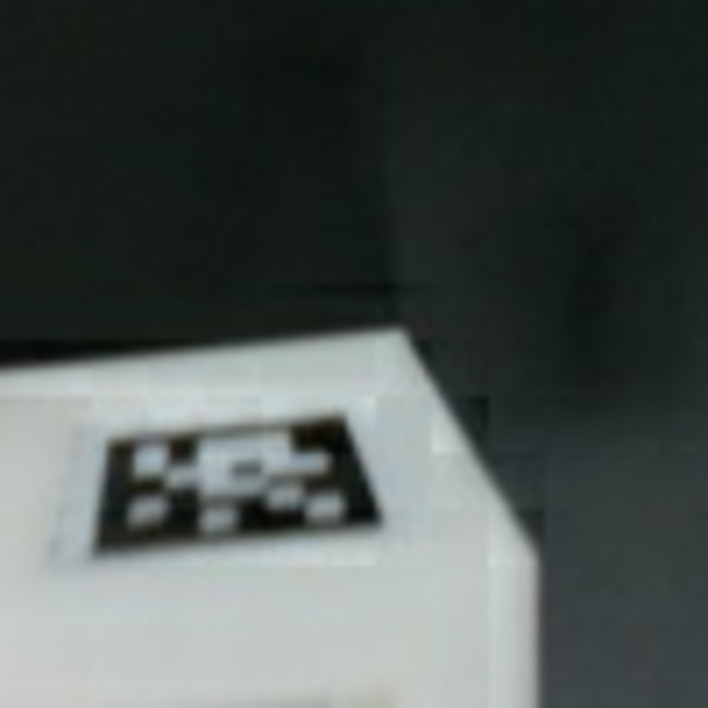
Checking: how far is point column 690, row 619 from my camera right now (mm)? 118 millimeters.
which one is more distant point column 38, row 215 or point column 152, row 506 Point column 38, row 215.
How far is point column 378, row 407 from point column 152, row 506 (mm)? 23 millimeters.
